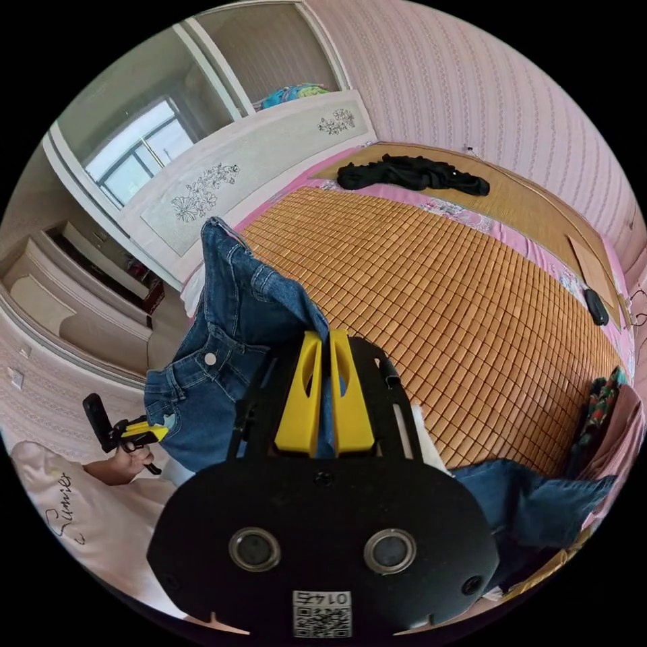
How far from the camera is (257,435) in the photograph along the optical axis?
0.060 m

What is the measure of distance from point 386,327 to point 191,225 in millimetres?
1148

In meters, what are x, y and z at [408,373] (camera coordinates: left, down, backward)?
(-0.192, 0.095, -0.387)

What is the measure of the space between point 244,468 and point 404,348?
0.426 m

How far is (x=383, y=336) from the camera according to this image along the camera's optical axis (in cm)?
44.1

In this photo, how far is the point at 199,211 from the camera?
811 millimetres

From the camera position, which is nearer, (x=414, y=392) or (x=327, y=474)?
(x=327, y=474)

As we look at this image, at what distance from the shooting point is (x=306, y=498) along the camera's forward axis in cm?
3.9

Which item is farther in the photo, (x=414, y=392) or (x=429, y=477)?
(x=414, y=392)

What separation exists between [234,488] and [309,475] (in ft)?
0.075

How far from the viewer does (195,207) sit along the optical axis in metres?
0.775

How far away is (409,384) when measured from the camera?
0.376 meters

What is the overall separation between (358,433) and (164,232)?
1.261m

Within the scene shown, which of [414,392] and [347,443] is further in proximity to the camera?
[414,392]

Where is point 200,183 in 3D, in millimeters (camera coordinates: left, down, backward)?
(664, -798, -709)

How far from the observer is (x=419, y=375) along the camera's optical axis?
1.238 ft

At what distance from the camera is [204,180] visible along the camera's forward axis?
713mm

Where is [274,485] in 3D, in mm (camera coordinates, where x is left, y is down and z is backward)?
(14, 44, -42)

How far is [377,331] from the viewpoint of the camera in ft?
1.482
